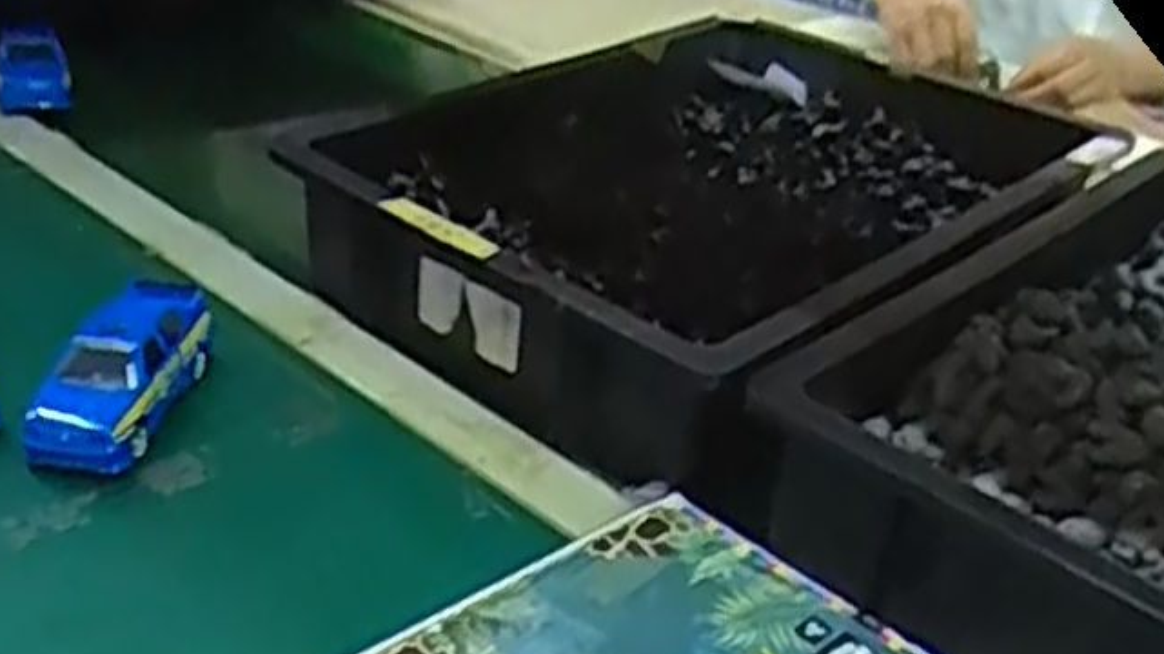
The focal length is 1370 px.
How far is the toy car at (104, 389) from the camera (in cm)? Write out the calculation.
Edge pixels: (191, 284), (53, 470)
Real size ≈ 11.2 cm
Apparent size = √((191 - 53)² + (470 - 284)²) = 232 px
Depth = focal length × real size / apparent size = 1370 × 11.2 / 232 = 66.1 cm
